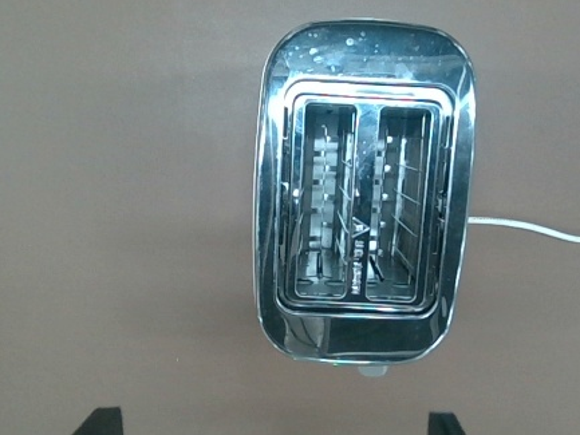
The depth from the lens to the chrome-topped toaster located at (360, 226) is 14.5 in.
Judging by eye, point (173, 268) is 22.3 in from the camera.
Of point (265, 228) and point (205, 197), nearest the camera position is point (265, 228).
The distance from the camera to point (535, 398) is 22.4 in.
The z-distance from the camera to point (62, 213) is 22.2 in.
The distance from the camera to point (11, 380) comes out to 23.4 in.
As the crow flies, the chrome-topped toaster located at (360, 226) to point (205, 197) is 9.2 in.
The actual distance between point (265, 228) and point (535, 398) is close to 16.0 in.
